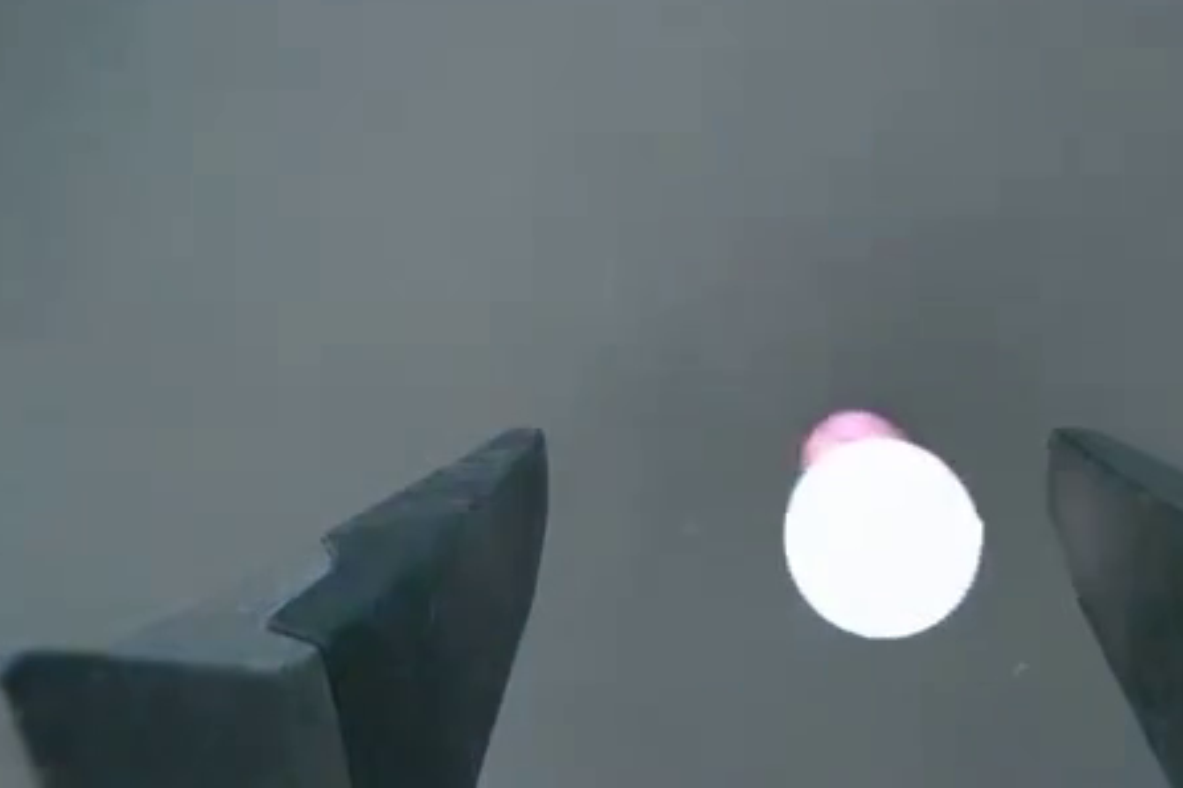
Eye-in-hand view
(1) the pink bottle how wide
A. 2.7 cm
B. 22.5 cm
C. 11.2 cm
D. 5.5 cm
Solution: A
